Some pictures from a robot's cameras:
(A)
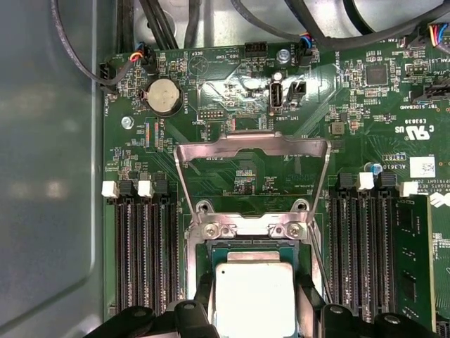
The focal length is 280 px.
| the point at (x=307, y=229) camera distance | 15.5 cm. |
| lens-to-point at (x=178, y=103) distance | 16.3 cm. |
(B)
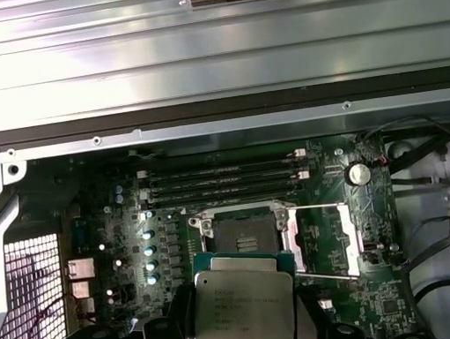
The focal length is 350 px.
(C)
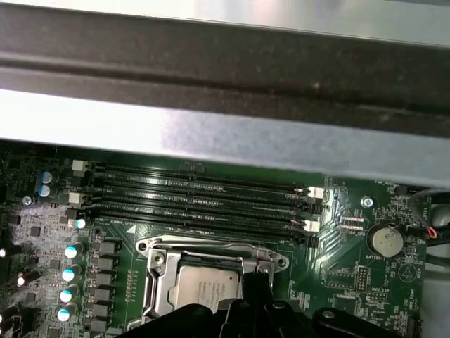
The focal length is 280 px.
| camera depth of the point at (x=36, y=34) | 3.7 cm. |
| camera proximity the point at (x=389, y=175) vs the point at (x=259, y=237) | The point at (x=389, y=175). |
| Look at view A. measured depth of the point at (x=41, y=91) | 12.5 cm. |
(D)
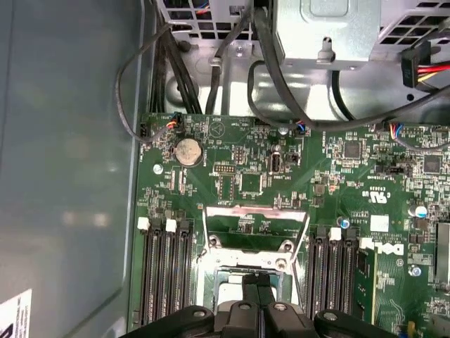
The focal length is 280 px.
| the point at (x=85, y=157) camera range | 15.0 cm. |
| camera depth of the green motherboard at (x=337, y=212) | 20.7 cm. |
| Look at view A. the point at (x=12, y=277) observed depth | 10.8 cm. |
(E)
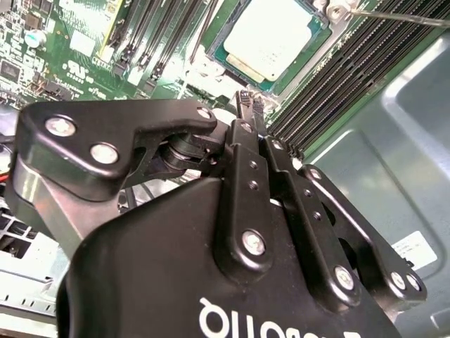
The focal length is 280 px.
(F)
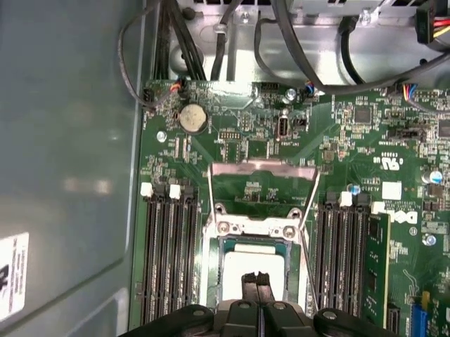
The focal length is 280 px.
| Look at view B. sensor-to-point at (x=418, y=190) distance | 35.1 cm. |
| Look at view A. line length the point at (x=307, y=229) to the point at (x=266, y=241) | 2.4 cm. |
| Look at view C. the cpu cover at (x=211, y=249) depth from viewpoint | 18.4 cm. |
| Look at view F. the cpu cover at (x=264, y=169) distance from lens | 19.6 cm. |
